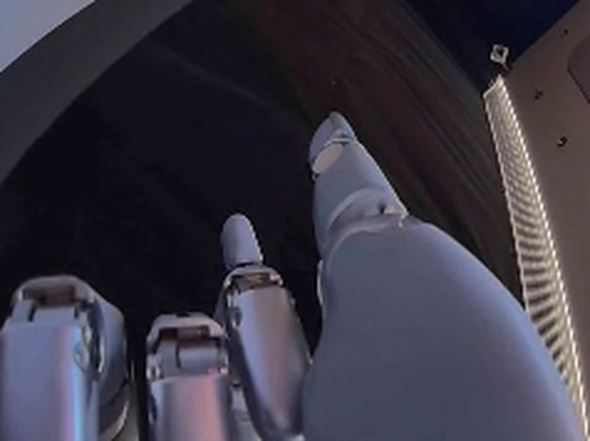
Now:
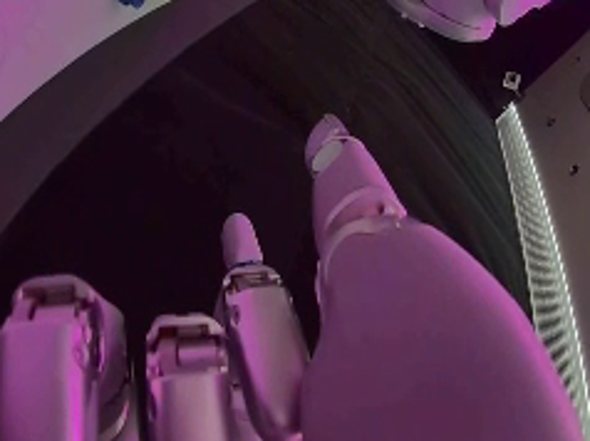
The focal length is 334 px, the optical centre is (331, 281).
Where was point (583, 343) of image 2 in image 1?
[573, 314]
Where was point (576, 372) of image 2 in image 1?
[566, 345]
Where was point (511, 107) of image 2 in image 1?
[499, 81]
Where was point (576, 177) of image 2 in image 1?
[564, 148]
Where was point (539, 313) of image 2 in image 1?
[528, 287]
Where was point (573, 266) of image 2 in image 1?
[562, 236]
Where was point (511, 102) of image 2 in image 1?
[499, 76]
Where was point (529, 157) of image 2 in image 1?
[517, 128]
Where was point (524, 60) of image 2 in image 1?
[511, 34]
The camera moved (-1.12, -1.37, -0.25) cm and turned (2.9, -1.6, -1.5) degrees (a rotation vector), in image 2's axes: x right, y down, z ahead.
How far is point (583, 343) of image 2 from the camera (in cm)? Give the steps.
Same point in image 1: (573, 314)
Lens distortion: too large to triangulate
Estimated depth ≈ 131.7 cm
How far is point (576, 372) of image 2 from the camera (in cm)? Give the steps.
Same point in image 1: (566, 345)
Lens distortion: too large to triangulate
Estimated depth ≈ 128.5 cm
